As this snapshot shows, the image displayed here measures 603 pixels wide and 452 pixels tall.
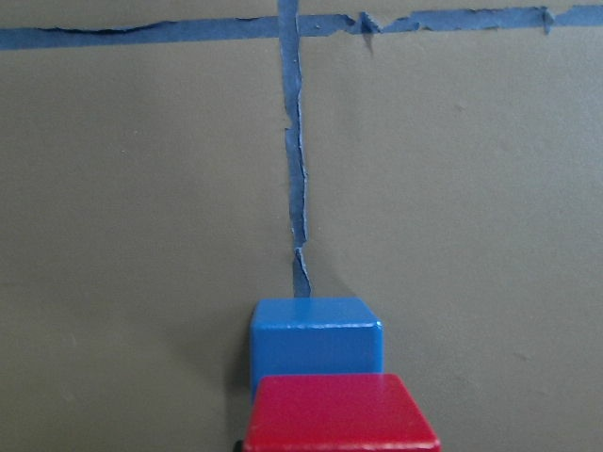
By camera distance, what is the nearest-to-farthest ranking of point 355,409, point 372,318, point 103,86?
point 355,409 < point 372,318 < point 103,86

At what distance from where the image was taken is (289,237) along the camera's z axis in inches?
8.36

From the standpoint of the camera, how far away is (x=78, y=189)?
207 millimetres

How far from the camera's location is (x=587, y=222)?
21.9 cm

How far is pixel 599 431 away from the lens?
0.223m

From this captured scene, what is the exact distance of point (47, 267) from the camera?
20.8 cm

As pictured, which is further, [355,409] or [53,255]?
[53,255]

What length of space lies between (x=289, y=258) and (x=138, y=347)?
84mm

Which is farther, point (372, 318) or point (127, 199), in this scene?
point (127, 199)

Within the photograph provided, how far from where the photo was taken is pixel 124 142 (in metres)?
0.207

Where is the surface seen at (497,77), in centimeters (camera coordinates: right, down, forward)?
(9.5, -7.4, 21.4)

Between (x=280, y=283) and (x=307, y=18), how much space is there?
0.128 meters

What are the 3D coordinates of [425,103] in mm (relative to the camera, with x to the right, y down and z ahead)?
(60, -61, 213)

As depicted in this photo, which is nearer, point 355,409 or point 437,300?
point 355,409

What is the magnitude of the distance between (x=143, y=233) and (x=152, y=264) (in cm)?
1.5

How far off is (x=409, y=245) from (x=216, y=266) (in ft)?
0.311

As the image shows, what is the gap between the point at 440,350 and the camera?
0.218m

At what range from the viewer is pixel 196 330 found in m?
0.212

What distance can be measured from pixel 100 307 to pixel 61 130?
0.086m

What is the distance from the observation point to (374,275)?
8.47 inches

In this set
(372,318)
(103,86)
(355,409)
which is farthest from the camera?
(103,86)

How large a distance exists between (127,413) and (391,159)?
17.8cm

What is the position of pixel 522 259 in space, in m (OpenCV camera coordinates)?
(0.110, 0.015, 0.218)
